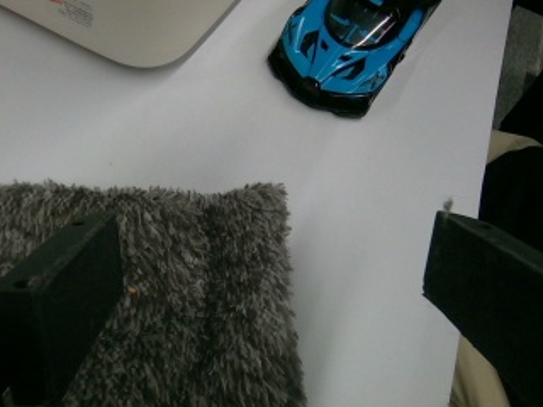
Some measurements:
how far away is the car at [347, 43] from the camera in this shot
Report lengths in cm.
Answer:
I'd say 21.3 cm.
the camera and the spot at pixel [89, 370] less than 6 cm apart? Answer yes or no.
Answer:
No.
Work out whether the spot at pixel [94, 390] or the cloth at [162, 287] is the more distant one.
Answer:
The cloth at [162, 287] is deeper.
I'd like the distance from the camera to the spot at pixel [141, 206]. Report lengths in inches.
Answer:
The camera is 5.2 in from the spot at pixel [141, 206].
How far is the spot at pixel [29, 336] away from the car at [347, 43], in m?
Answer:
Approximately 0.209 m.
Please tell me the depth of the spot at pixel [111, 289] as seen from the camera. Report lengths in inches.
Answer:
3.3 in from the camera.
